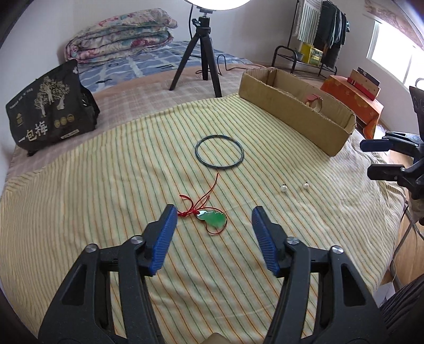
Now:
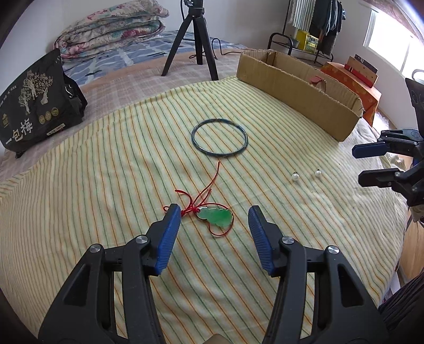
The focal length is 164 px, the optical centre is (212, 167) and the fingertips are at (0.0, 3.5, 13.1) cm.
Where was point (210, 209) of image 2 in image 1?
[208, 212]
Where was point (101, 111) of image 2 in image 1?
[114, 121]
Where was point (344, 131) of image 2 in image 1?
[335, 147]
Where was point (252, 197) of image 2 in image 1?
[243, 204]
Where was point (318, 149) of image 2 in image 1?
[309, 164]
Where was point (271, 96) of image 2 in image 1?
[269, 114]
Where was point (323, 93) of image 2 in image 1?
[316, 111]
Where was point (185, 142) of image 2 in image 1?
[189, 155]
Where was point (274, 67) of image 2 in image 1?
[272, 87]
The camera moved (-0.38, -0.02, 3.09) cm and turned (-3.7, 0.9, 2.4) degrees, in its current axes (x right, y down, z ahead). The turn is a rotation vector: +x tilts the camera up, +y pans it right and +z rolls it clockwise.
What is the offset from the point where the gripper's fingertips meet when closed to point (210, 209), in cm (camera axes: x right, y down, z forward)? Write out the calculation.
In image 1: (208, 212)
Lens distortion: small
With the camera's turn undone = (208, 212) rotated by (3.7, -0.9, -2.4) degrees = (207, 201)
Parallax in y = 201 - 209 = -8 px, too small to triangulate
Depth by eye ~ 14.2 cm
Right of the camera ~ -0.2 cm
Down from the camera ~ 3.8 cm
From the fingertips = (right, down, depth) - fingertips = (-0.2, 3.8, 14.2) - (0.0, 3.5, 13.1) = (-0.2, 0.3, 1.1) cm
Would closing now pinch that exact spot? maybe
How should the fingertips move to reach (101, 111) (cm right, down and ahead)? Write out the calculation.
In image 1: (114, 121)
Lens distortion: too large to triangulate
Depth by eye ~ 22.8 cm
Right of the camera ~ -19.5 cm
Down from the camera ~ -9.7 cm
From the fingertips = (right, down, depth) - fingertips = (-19.5, -9.7, 22.8) - (0.0, 3.5, 13.1) = (-19.5, -13.2, 9.7) cm
Would closing now pinch that exact spot? no
